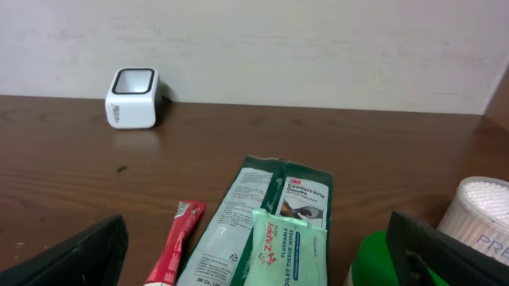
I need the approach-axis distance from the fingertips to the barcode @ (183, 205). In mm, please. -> 187
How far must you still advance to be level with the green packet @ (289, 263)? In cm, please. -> 8.8
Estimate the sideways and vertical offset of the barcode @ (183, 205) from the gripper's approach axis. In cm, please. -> left: 8.7, then down: 13.4
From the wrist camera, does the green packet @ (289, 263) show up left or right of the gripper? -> right
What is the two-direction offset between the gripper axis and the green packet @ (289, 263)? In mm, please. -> right: 32, then down: 118
